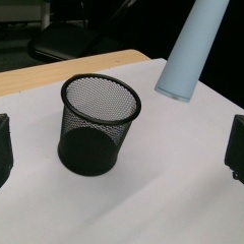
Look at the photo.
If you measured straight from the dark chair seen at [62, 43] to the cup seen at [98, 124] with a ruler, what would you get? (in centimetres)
Best guess: 92.6 centimetres.

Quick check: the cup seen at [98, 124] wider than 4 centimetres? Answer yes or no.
Yes

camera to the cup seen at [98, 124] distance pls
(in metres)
About 0.216 metres.

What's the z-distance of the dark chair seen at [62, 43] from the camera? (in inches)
That's 41.0 inches.

